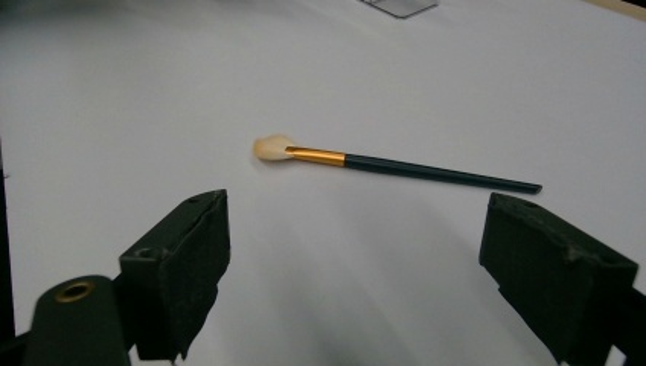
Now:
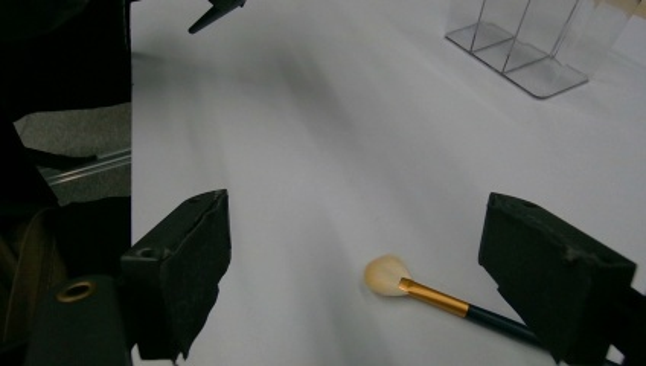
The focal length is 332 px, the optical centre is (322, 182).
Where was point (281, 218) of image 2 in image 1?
[173, 126]
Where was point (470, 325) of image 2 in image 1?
[351, 172]
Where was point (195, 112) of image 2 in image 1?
[76, 57]
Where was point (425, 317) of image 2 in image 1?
[311, 173]
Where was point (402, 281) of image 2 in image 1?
[288, 148]
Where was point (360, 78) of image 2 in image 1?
[246, 18]
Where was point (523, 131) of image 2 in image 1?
[389, 41]
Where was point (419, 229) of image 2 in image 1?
[304, 115]
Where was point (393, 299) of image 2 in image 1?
[281, 163]
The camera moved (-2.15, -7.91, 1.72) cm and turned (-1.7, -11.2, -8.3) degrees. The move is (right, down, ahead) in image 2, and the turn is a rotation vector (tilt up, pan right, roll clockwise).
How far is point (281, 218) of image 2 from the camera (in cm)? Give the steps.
Match in image 1: (173, 126)
Lens distortion: small
Without the rotation = (173, 126) rotated by (1.7, 11.2, 8.3) degrees = (254, 104)
Parallax in y = 104 - 218 = -114 px
Pixels from centre = 104 - 182 = -78 px
Depth = (focal length · move down - pixels from centre · move ahead) / parallax = (332 · (-7.91) - (-78) · 1.72) / (-114) = (-2626.12 - (-134.16)) / (-114) = -2491.96 / (-114) = 21.9 cm
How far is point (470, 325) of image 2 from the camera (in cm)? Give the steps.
Match in image 1: (351, 172)
Lens distortion: small
Without the rotation = (351, 172) rotated by (1.7, 11.2, 8.3) degrees = (420, 171)
Parallax in y = 171 - 325 = -154 px
Pixels from centre = 171 - 182 = -11 px
Depth = (focal length · move down - pixels from centre · move ahead) / parallax = (332 · (-7.91) - (-11) · 1.72) / (-154) = (-2626.12 - (-18.92)) / (-154) = -2607.2 / (-154) = 16.9 cm
